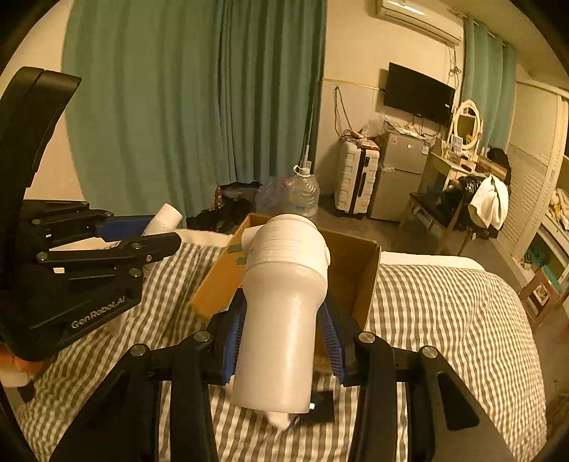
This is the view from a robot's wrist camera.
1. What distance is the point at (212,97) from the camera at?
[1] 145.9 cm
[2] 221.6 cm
[1]
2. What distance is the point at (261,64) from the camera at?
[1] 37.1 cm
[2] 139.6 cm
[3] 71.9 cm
[2]
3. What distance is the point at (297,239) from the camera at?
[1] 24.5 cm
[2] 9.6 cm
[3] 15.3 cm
[2]
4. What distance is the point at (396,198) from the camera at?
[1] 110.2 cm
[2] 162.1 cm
[2]
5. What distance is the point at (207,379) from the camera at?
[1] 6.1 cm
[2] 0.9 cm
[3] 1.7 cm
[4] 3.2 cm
[1]
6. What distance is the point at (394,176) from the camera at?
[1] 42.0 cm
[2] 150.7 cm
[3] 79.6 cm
[2]
